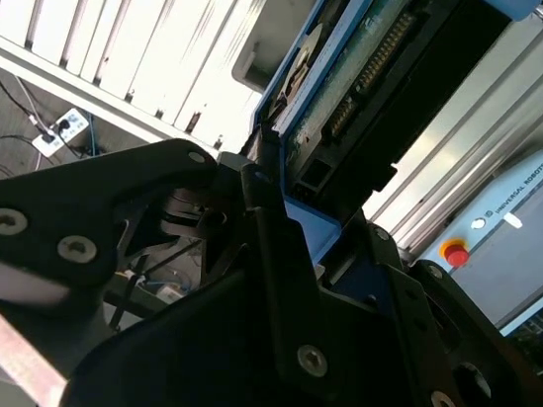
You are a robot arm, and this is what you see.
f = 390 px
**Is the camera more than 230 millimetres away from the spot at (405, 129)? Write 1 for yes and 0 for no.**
0

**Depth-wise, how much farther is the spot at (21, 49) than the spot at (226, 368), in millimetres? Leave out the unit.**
375

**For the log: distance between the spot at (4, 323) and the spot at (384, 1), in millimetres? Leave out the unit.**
125

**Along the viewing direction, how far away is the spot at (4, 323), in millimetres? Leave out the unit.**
62

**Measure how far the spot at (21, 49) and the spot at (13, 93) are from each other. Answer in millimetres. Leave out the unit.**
1104

